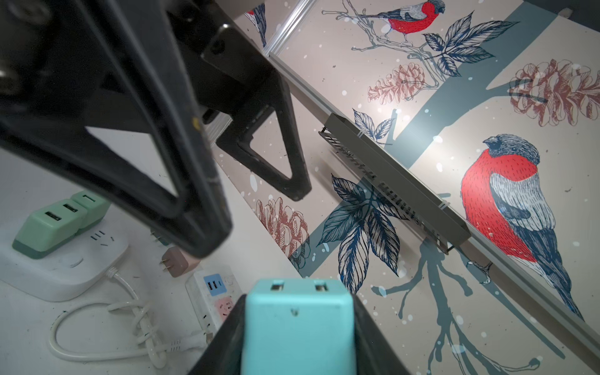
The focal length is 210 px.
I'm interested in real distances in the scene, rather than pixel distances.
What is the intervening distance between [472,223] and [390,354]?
64.5 centimetres

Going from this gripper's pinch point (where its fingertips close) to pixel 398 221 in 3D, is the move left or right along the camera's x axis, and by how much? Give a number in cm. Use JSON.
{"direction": "right", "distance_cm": 29.2}

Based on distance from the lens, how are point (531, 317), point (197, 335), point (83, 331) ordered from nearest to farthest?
point (83, 331)
point (197, 335)
point (531, 317)

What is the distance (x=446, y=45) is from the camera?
2.037 ft

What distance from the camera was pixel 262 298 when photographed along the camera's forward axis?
7.5cm

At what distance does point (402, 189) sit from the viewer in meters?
0.461

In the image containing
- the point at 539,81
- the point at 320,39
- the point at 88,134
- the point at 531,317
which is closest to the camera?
the point at 88,134

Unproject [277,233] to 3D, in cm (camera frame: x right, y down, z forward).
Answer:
(-7.7, 16.2, 73.7)

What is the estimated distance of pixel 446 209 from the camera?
52.1cm

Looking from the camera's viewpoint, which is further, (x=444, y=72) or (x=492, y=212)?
(x=444, y=72)

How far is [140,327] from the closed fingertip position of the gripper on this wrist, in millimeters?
282

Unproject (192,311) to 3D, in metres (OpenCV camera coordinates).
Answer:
(-0.163, 0.183, 0.323)

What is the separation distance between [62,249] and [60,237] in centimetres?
2.6

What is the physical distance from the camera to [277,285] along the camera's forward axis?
0.085 metres

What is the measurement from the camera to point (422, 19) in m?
0.650

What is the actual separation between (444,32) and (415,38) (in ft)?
0.255

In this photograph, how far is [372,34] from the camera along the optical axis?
2.292 ft

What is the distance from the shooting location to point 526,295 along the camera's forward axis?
49.1 cm

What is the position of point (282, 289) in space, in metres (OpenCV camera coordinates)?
(-0.007, 0.038, 0.082)

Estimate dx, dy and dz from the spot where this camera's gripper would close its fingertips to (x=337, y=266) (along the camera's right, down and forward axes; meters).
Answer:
(0.122, 0.188, 0.562)

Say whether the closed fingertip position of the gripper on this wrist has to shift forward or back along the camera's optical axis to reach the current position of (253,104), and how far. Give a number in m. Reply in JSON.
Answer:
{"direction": "forward", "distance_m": 0.053}

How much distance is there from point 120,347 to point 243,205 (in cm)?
48.1

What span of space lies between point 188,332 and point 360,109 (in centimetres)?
68.0

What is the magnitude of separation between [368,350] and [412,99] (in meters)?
0.717

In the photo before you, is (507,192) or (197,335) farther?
(507,192)

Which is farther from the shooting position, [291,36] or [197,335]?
[291,36]

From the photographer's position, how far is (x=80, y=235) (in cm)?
26.0
